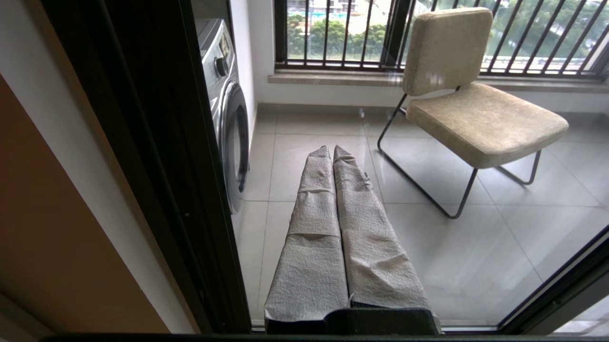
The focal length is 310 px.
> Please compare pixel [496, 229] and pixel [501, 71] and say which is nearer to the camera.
Pixel [496, 229]
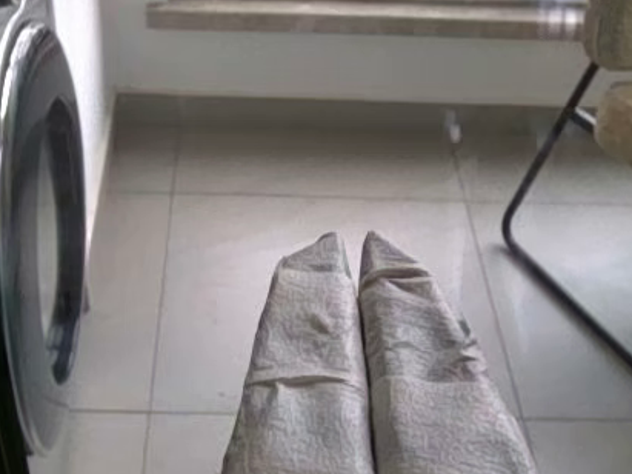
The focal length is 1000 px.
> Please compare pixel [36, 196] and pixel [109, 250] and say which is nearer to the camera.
Pixel [36, 196]
